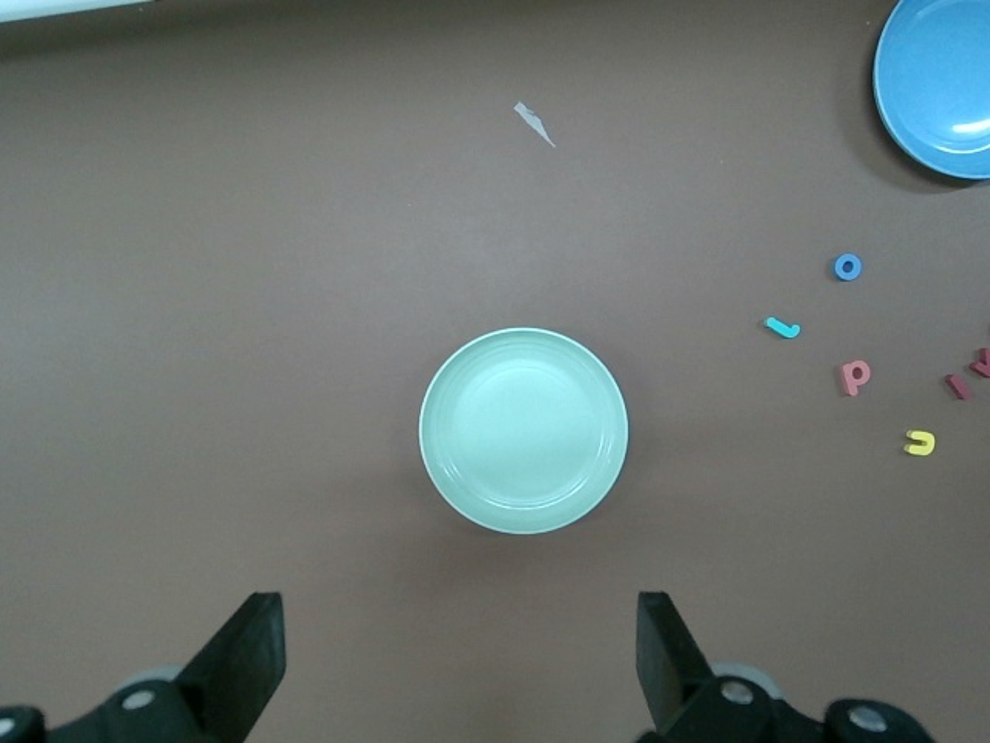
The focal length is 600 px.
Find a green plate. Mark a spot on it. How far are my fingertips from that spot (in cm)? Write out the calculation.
Where the fingertips would meet: pixel (462, 605), depth ≈ 16.4 cm
Green plate: pixel (523, 424), depth ≈ 58.9 cm
Forward = object depth - fingertip depth = 58.9 - 16.4 = 42.5 cm
Right of the fingertips ≈ 3.4 cm
Down from the fingertips ≈ -1.7 cm
Distance = √(forward² + right² + down²) = √(42.5² + 3.4² + (-1.7)²) = 42.7 cm
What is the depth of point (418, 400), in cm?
59.4
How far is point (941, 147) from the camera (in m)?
0.56
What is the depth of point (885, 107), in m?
0.55
